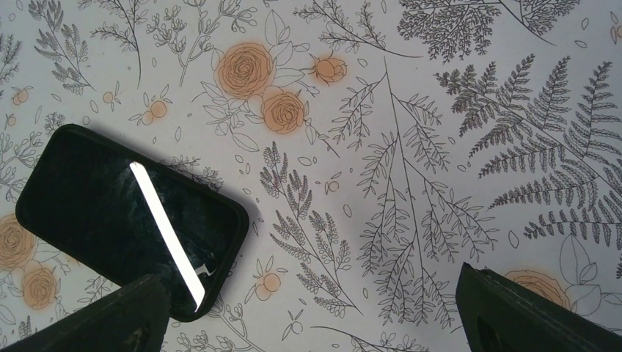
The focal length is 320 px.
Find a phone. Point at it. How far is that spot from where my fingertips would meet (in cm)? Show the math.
Where the fingertips would meet: at (318, 290), depth ≈ 9.5 cm
Phone: at (138, 221), depth ≈ 19.3 cm
Forward = object depth - fingertip depth = 19.3 - 9.5 = 9.8 cm
Right of the fingertips ≈ -10.9 cm
Down from the fingertips ≈ -0.7 cm
Straight-line distance = √(forward² + right² + down²) = √(9.8² + (-10.9)² + (-0.7)²) = 14.7 cm
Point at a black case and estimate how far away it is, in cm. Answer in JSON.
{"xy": [70, 128], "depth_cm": 20.9}
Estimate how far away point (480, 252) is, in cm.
16.9
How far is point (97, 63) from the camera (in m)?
0.227
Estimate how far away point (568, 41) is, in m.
0.176
